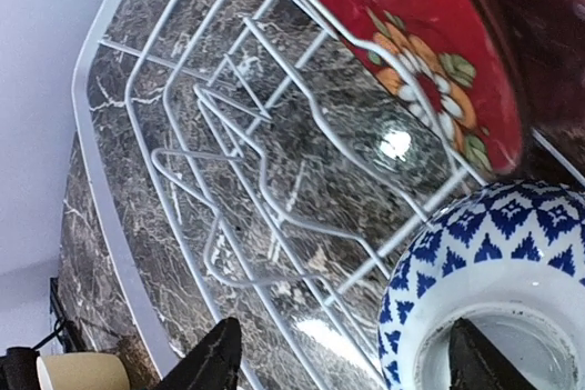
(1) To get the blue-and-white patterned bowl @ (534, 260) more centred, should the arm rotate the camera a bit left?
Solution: no
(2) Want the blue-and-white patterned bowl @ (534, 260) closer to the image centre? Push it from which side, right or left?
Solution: right
